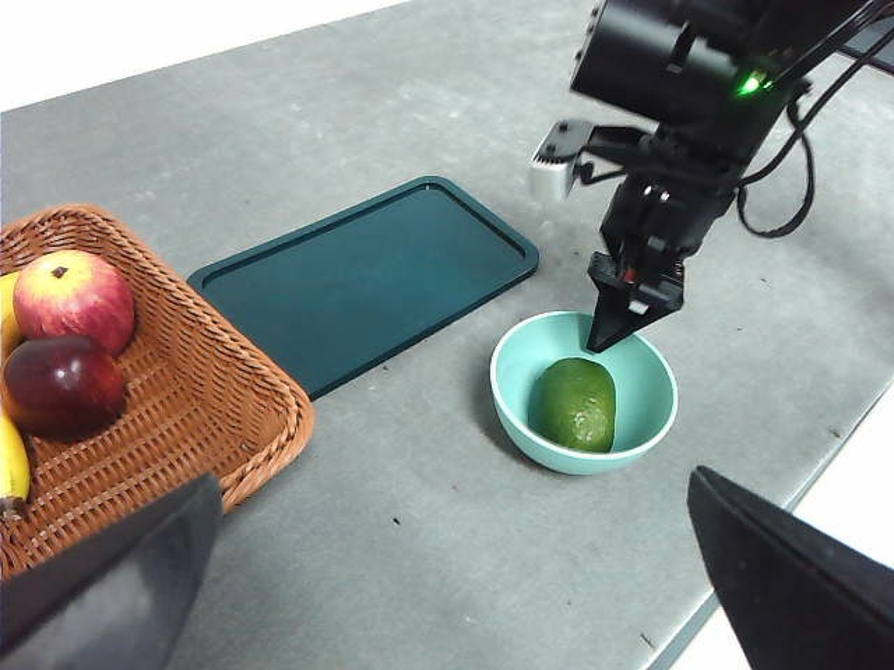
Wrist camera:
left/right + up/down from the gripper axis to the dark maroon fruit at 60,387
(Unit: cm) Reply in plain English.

The alignment correction needed for the dark maroon fruit at 60,387 in the gripper's own frame is 23.4 cm to the left and 8.8 cm down.

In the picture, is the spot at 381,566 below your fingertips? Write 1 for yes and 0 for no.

1.

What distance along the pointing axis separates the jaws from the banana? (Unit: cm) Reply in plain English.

20.7 cm along the approach axis.

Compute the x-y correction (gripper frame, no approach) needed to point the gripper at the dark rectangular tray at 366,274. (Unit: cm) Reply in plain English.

Shift 7.8 cm to the left and 6.9 cm down.

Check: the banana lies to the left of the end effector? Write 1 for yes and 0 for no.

1

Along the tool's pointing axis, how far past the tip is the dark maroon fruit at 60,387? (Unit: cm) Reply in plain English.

It's 23.5 cm.

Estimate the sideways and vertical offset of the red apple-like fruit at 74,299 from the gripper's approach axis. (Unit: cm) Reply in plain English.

The in-plane displacement from the gripper axis to the red apple-like fruit at 74,299 amounts to 24.5 cm to the left and 5.0 cm down.

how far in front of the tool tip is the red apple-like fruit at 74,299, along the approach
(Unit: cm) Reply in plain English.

Close to 28.5 cm.

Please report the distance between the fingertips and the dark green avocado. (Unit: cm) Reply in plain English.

Close to 29.6 cm.

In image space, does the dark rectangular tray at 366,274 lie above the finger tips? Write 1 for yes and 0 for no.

1.

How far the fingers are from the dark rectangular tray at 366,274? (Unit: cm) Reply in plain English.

It's 43.1 cm.

